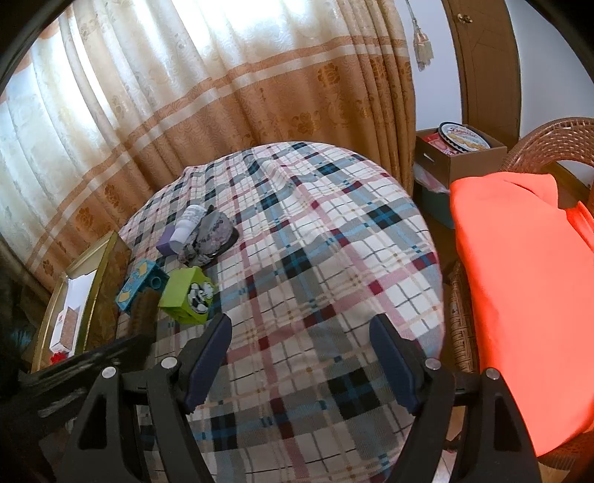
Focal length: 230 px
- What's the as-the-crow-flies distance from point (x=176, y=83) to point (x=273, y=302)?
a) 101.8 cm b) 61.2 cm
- b) 61.2 cm
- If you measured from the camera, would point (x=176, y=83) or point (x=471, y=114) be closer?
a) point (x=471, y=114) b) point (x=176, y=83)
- b) point (x=176, y=83)
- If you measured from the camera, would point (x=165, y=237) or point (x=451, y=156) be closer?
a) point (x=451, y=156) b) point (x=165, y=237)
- b) point (x=165, y=237)
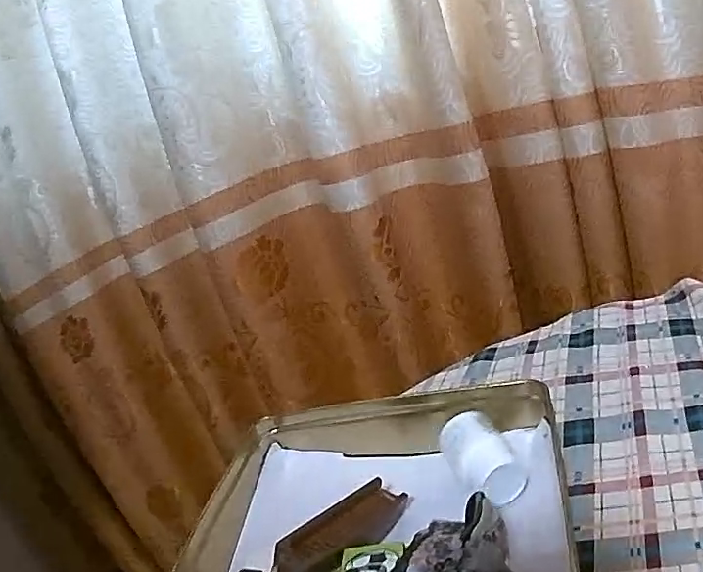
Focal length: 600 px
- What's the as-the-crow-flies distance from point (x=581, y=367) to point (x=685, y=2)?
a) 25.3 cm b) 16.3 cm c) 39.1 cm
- c) 39.1 cm
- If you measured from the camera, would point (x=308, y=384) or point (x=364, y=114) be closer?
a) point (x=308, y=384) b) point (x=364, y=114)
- b) point (x=364, y=114)
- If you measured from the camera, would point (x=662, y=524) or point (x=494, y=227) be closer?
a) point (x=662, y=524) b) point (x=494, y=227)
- a) point (x=662, y=524)
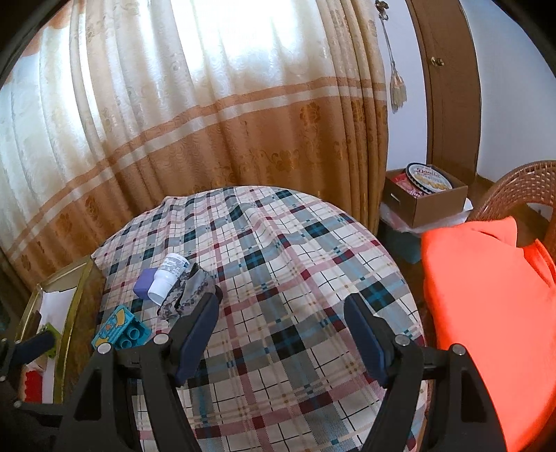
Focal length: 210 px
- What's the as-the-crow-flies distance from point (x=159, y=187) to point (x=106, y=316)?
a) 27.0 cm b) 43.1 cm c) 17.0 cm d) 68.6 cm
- b) 43.1 cm
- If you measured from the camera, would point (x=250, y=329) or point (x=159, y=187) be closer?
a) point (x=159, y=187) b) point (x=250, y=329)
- b) point (x=250, y=329)
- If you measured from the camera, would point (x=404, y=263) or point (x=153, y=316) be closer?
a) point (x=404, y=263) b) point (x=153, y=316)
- b) point (x=153, y=316)
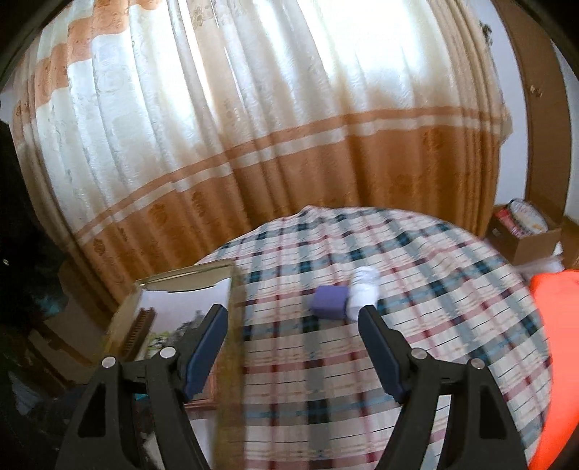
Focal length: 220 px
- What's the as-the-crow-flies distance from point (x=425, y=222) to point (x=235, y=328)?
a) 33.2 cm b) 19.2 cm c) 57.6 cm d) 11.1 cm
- a) 33.2 cm
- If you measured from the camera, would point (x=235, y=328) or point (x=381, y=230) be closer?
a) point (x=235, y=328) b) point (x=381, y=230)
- a) point (x=235, y=328)
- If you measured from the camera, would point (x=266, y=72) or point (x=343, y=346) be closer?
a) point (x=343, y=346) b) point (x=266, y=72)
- a) point (x=343, y=346)
